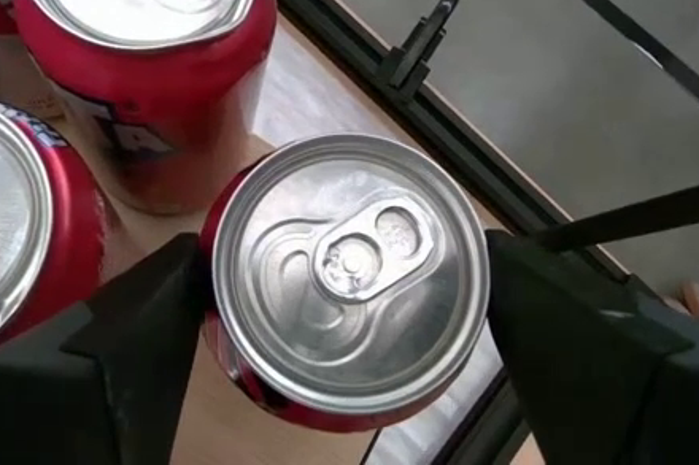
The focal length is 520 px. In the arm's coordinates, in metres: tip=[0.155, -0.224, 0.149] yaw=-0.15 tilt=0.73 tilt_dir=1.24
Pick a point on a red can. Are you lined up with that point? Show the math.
Red can: at (351, 267)
Going straight down, the gripper lands at: (338, 265)
Gap right in the picture: about -0.002 m
Gap up in the picture: about -0.003 m
Picture right, in the arm's axes = (cos(yaw), sin(yaw)) = (cos(-0.15), sin(-0.15)) = (0.989, -0.149)
Picture up, in the arm's axes = (-sin(yaw), cos(yaw)) = (0.149, 0.989)
Move = gap right * picture right + gap up * picture up = -0.002 * (0.989, -0.149) + (-0.003) * (0.149, 0.989) = (-0.002, -0.003) m
Goal = tip + move = (0.155, -0.224) + (-0.002, -0.003) = (0.153, -0.227) m
Distance to move = sqrt((-0.002)^2 + (-0.003)^2) = 0.004 m
Lined up (within 0.02 m)? 0.004 < 0.02, so yes
